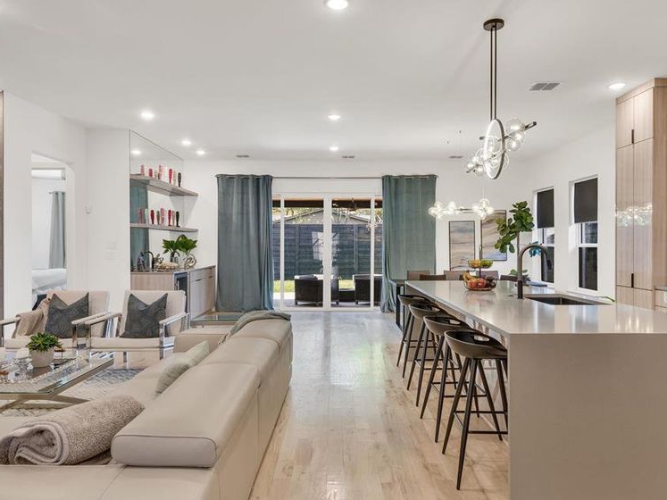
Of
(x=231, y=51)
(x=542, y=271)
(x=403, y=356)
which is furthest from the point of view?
(x=542, y=271)

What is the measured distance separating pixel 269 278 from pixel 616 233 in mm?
5639

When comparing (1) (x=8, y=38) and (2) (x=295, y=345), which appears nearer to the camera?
(1) (x=8, y=38)

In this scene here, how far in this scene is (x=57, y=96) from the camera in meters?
5.20

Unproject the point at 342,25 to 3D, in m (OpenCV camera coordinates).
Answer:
(0.07, -1.63, 3.49)

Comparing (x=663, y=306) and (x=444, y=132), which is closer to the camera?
(x=663, y=306)

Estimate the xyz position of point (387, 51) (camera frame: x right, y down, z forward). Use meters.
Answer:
(0.44, -1.63, 3.94)

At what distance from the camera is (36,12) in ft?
11.0

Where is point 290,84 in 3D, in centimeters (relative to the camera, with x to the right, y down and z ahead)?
(-42, -163, 473)

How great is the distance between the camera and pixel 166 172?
761 centimetres

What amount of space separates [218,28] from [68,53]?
146 centimetres

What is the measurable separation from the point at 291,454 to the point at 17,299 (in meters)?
4.05

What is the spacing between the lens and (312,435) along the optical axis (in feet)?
10.3

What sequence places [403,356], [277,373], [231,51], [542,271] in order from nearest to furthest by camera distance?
[277,373]
[231,51]
[403,356]
[542,271]

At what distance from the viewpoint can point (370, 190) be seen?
29.5ft

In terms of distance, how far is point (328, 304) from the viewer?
910 cm

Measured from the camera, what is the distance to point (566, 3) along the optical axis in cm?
315

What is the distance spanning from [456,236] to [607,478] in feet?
23.3

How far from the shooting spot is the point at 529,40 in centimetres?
371

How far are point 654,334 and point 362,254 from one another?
7087 millimetres

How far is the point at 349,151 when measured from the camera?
800 centimetres

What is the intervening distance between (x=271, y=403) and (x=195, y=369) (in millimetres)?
835

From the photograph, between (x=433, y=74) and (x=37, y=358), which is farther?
(x=433, y=74)
